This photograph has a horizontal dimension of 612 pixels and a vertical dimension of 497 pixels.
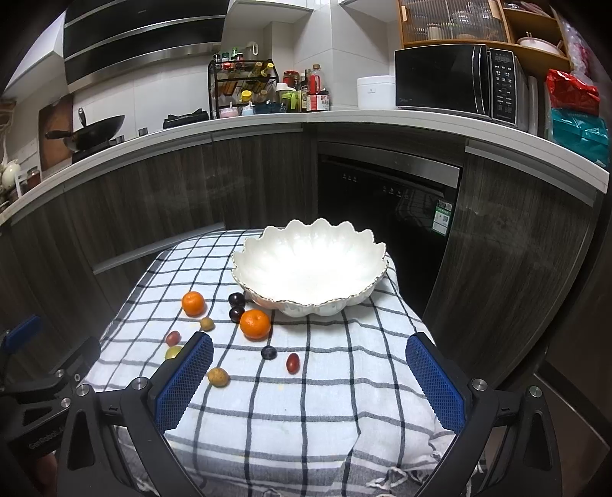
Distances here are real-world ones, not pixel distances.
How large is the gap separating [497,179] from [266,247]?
1.705ft

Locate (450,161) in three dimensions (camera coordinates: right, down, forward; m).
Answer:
(0.321, -0.231, 0.429)

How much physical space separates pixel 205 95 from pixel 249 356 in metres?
1.334

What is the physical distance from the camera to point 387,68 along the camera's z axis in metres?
0.902

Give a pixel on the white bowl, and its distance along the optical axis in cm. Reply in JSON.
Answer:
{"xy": [310, 267], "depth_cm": 49.4}

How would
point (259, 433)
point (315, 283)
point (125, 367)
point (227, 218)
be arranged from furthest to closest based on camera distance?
point (227, 218) → point (315, 283) → point (125, 367) → point (259, 433)

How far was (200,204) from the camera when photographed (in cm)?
77.1

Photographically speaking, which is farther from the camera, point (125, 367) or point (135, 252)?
point (135, 252)

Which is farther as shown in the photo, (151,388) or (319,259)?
(319,259)

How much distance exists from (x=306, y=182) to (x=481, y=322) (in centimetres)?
82.9

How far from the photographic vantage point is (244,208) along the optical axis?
0.873 m

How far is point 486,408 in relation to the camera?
0.048m

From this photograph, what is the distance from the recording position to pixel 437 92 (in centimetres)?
49.5

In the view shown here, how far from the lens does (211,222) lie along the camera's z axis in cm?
82.8

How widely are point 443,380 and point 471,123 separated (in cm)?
48.1

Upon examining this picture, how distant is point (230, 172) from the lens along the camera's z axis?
777mm

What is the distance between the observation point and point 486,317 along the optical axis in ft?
1.466

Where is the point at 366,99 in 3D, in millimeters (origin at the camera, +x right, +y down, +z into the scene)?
(248, -706, 815)
